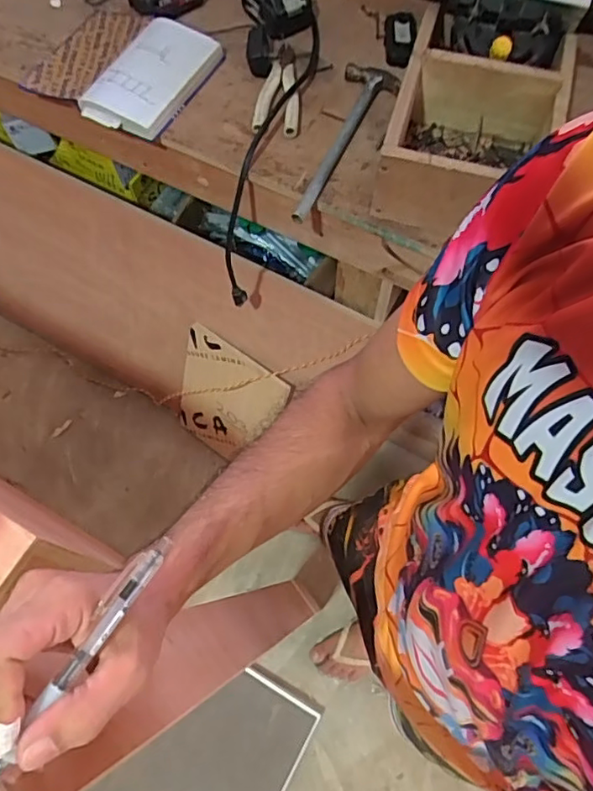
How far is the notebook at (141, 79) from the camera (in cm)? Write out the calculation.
Endpoints: (192, 28), (107, 127)
True size ≈ 21.1 cm
Size in pixels = √((192 − 107)² + (127 − 28)²) = 130 px
Focal length ≈ 570 px
Distance = focal length × true size ÷ size in pixels = 570 × 21.1 ÷ 130 = 92.5 cm
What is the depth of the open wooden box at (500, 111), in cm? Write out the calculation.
Endpoints: (435, 49), (436, 243)
True size ≈ 26.3 cm
Size in pixels = √((436 − 435)² + (243 − 49)²) = 194 px
Distance = focal length × true size ÷ size in pixels = 570 × 26.3 ÷ 194 = 77.3 cm
